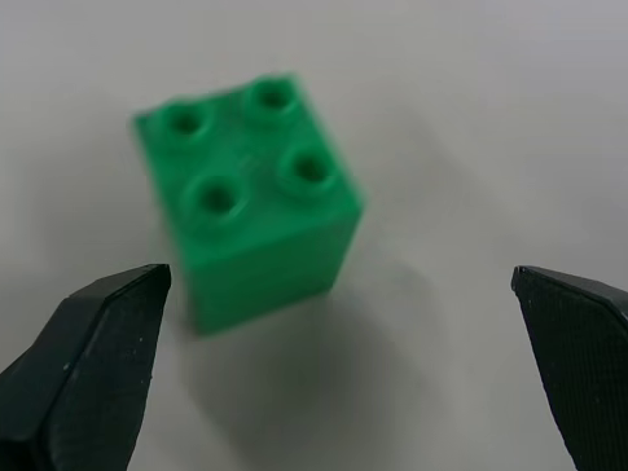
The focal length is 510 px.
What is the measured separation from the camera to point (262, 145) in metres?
0.101

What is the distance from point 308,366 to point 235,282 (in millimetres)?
30

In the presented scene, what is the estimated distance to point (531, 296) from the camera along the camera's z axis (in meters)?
0.096

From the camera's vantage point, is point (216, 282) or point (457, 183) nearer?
point (216, 282)

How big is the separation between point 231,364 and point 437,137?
85 millimetres

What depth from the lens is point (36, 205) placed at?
0.124 meters

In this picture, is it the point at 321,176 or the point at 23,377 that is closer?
the point at 23,377

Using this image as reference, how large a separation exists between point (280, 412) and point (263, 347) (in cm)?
1.5

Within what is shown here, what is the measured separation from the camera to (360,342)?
0.119m

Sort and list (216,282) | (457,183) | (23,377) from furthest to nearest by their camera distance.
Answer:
1. (457,183)
2. (216,282)
3. (23,377)

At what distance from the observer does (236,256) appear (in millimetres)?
90

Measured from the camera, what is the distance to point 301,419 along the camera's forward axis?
0.109 meters

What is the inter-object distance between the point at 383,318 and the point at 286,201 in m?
0.043

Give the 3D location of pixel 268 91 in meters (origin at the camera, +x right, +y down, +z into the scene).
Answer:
(-0.010, -0.030, 0.108)

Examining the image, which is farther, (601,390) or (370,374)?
(370,374)

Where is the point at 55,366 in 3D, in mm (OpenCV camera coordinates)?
(-32, 16, 62)

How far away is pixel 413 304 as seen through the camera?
124 millimetres

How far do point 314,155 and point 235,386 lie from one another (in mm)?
53

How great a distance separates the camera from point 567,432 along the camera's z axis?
0.081 metres

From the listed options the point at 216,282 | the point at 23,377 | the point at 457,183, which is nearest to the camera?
the point at 23,377

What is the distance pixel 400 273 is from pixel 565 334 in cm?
4.9

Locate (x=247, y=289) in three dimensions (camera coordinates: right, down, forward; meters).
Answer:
(-0.014, 0.011, 0.104)

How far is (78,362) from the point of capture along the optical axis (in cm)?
6.3
